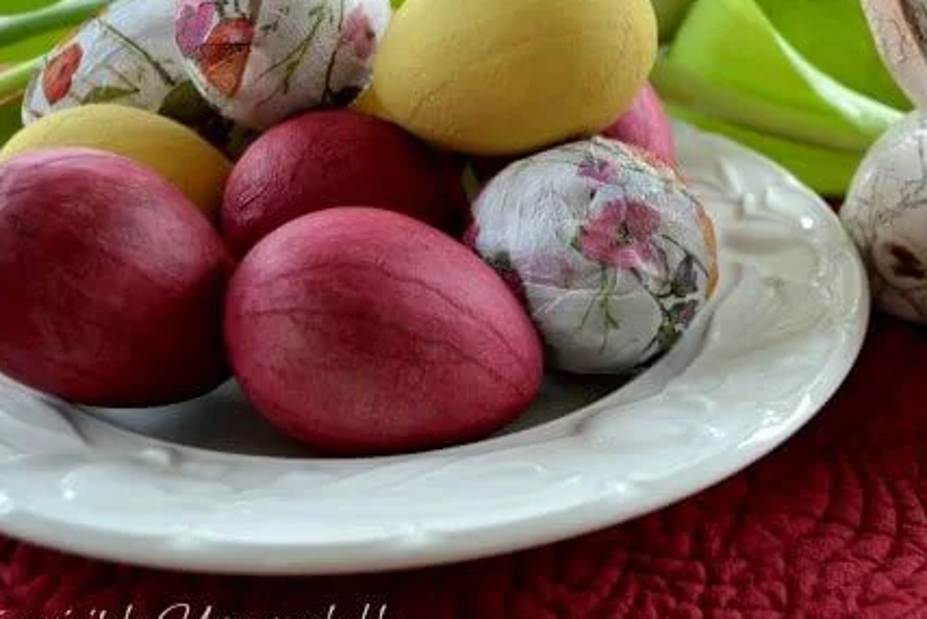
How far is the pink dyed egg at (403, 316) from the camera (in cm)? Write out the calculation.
Endpoints: (223, 334), (538, 336)
Physical span ≈ 6.8 cm
Span in pixels = sqrt((538 - 223)^2 + (336 - 334)^2) = 315 px
Focal length ≈ 1630 px
Depth = focal length * physical span / span in pixels = 1630 * 6.8 / 315 = 35.2 cm
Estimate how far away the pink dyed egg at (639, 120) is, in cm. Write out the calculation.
Endpoints: (603, 132), (675, 165)
Physical span ≈ 2.2 cm
Span in pixels = sqrt((675 - 603)^2 + (165 - 132)^2) = 79 px
Depth = focal length * physical span / span in pixels = 1630 * 2.2 / 79 = 45.4 cm
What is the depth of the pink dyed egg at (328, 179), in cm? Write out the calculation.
Endpoints: (222, 198), (460, 173)
Physical span ≈ 6.0 cm
Span in pixels = sqrt((460 - 222)^2 + (198 - 173)^2) = 239 px
Depth = focal length * physical span / span in pixels = 1630 * 6.0 / 239 = 40.9 cm
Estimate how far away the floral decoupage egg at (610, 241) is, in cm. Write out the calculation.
Endpoints: (537, 152), (670, 348)
Physical span ≈ 5.7 cm
Span in pixels = sqrt((670 - 537)^2 + (348 - 152)^2) = 237 px
Depth = focal length * physical span / span in pixels = 1630 * 5.7 / 237 = 39.2 cm
